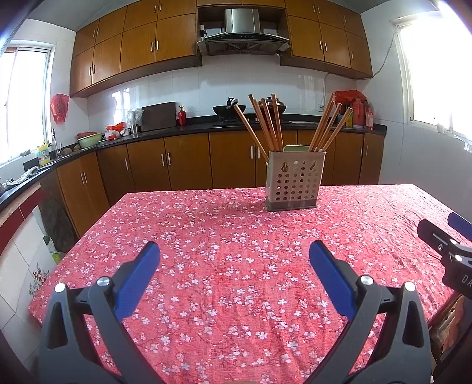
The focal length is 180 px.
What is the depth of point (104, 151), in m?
1.370
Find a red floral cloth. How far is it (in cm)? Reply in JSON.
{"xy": [235, 303], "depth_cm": 20.5}
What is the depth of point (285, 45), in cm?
129.2
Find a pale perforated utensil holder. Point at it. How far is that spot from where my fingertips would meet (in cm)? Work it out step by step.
Where the fingertips would meet: at (235, 240), depth ~ 13.1 cm
Pale perforated utensil holder: at (294, 169), depth ~ 38.1 cm
Forward = object depth - fingertip depth = 38.1 - 13.1 = 25.0 cm
Right of the fingertips ~ 12.9 cm
Down from the fingertips ~ -8.5 cm
Distance = sqrt(forward**2 + right**2 + down**2) = sqrt(25.0**2 + 12.9**2 + (-8.5)**2) = 29.4 cm
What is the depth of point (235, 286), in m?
0.232
